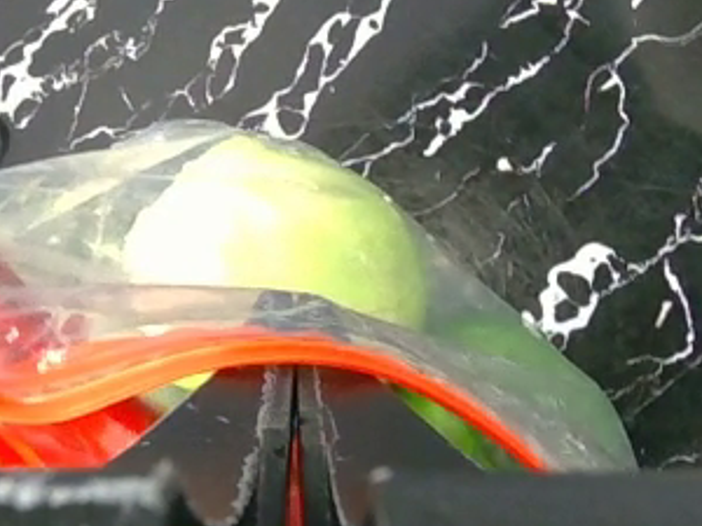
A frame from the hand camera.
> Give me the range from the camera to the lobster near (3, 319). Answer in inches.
roughly 5.0 inches
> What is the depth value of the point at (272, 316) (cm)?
roughly 12.6 centimetres
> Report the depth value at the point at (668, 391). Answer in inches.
roughly 14.4 inches
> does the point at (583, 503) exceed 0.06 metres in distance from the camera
no
